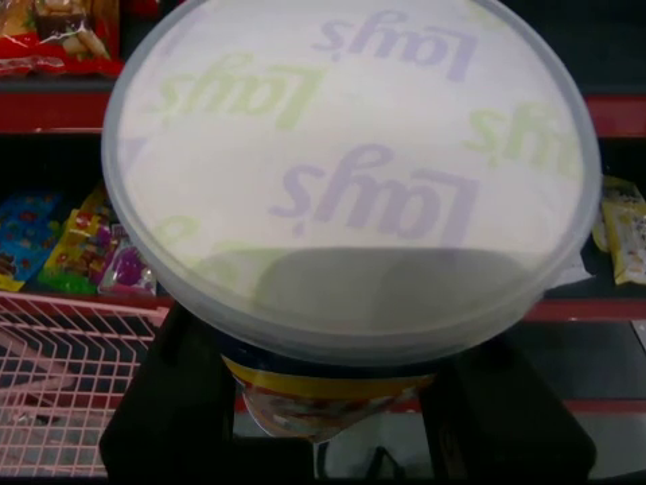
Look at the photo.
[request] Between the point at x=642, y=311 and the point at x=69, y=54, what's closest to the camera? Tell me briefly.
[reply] That would be the point at x=69, y=54.
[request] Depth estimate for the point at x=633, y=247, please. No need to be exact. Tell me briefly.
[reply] I'd say 839 millimeters.
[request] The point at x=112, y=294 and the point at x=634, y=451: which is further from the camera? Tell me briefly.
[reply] The point at x=634, y=451 is the farther one.
